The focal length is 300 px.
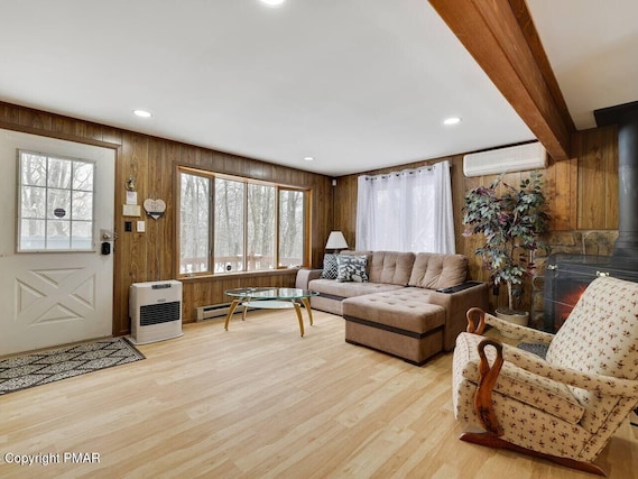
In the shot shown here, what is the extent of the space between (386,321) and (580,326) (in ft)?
4.71

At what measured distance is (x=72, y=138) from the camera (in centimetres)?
300

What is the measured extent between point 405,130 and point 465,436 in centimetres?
275

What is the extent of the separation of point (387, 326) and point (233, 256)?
2543 millimetres

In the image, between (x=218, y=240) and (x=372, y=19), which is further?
(x=218, y=240)

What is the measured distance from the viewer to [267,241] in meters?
4.85

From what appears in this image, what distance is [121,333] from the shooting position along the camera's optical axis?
130 inches

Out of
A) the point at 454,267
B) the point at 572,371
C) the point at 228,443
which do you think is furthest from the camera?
the point at 454,267

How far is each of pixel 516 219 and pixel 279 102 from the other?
9.25ft

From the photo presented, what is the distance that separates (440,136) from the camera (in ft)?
11.1

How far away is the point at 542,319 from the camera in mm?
3400

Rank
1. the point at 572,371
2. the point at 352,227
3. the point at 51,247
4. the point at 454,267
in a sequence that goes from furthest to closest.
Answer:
the point at 352,227
the point at 454,267
the point at 51,247
the point at 572,371

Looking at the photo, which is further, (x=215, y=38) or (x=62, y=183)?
(x=62, y=183)

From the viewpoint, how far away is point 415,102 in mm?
2540

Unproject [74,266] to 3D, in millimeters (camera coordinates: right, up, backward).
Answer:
(-2465, -271, -3023)

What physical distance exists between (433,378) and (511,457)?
86cm

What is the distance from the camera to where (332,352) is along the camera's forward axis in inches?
114

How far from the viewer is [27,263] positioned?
9.14 ft

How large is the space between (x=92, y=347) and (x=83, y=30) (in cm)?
272

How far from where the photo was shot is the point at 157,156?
3.60m

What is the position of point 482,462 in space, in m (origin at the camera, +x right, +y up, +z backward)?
(0.83, -1.13, -1.52)

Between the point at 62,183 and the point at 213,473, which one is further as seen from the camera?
the point at 62,183

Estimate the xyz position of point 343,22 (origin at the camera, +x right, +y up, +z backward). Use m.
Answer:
(0.13, 1.16, -1.61)
